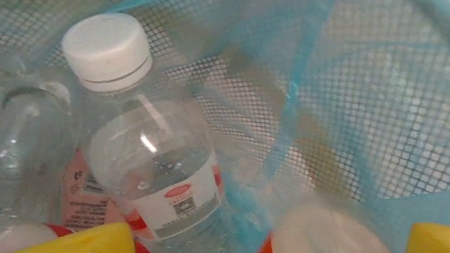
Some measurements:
Suppose the photo fades out column by column, beginning on the right. Is the white-capped bottle located at (142, 153) gone before the middle of the picture?
=> no
If the gripper closed right now aiming at the white-capped bottle located at (142, 153), on which side of the white-capped bottle located at (142, 153), from the camera's view, would the gripper close, right or left?
=> right
Which side of the bin located at (416, 117) would you tap to send it toward the middle of the picture, left or right?
=> right
To lose sight of the bin located at (416, 117) as quickly as possible by panning, which way should the camera go, right or left?
=> left
